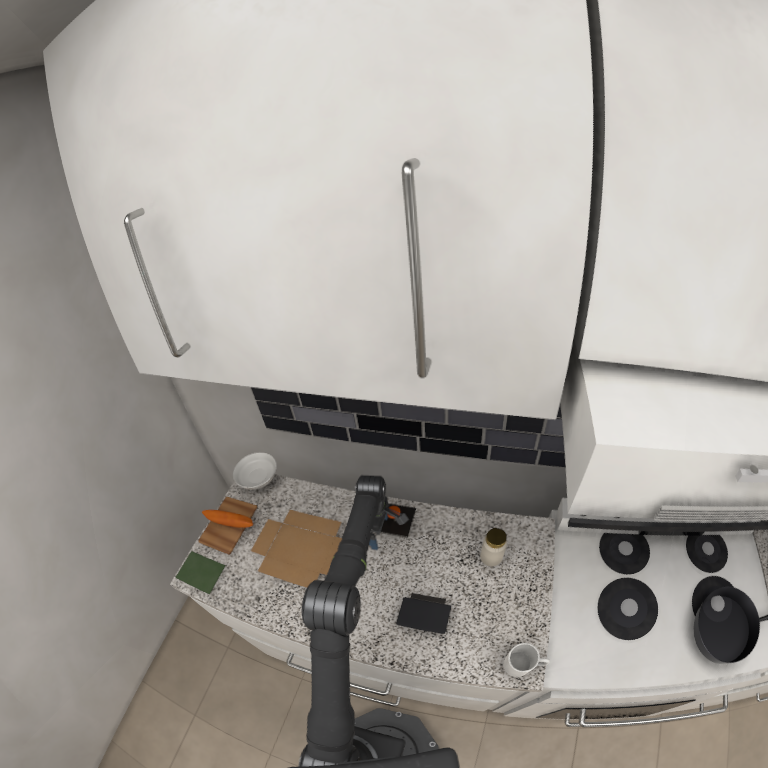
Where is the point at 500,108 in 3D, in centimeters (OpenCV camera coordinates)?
(15.9, -37.6, 41.7)

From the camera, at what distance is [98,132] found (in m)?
0.563

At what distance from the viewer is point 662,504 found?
52.7 centimetres

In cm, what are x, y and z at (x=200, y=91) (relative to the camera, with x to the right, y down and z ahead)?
(-32.2, -51.3, 48.6)

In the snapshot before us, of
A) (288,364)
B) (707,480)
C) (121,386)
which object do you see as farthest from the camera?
(121,386)

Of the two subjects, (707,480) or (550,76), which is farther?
(707,480)

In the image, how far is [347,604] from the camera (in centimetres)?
60.8

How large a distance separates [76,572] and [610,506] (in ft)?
6.280

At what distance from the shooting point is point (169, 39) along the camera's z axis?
0.421 m

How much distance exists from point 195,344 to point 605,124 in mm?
950

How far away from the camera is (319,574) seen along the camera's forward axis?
1082 millimetres

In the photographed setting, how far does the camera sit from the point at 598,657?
0.752m

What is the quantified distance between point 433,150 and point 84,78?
0.820 meters

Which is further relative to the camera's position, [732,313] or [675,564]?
[675,564]

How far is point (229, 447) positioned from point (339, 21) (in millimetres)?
1954

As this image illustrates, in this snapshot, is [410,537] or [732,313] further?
[410,537]

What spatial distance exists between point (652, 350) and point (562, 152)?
37.4 cm

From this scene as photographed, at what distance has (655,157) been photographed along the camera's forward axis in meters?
0.388

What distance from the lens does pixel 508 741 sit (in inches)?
44.41

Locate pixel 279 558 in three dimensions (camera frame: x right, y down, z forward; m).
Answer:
(-0.337, 0.563, 1.128)

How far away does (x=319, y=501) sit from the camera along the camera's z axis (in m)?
1.313

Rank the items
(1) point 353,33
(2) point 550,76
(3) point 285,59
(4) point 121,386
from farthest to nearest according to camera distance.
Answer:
(4) point 121,386 → (3) point 285,59 → (1) point 353,33 → (2) point 550,76

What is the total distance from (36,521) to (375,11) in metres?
1.817
